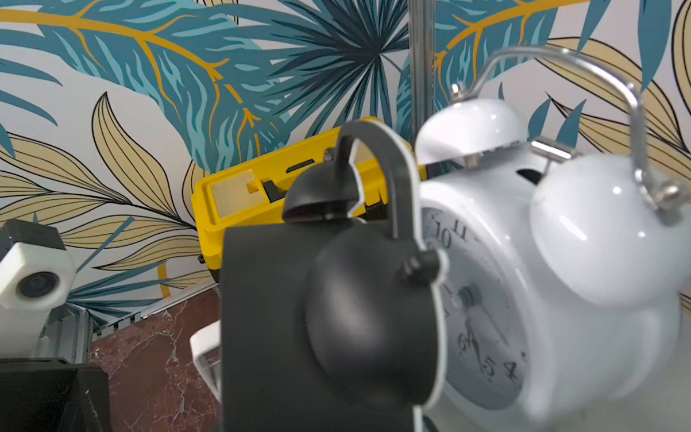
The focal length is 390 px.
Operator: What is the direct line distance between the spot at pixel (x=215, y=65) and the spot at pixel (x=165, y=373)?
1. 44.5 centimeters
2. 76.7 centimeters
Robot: 1
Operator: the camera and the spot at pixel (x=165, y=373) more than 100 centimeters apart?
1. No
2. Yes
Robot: 1
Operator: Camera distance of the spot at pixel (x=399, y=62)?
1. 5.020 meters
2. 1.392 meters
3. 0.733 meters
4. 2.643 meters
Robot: 3
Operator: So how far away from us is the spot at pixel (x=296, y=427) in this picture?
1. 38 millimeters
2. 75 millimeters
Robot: 2
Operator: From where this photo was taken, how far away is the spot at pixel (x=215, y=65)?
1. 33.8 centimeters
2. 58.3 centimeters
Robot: 2
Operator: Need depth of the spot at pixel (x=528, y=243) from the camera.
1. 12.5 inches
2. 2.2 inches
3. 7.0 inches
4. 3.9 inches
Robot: 4
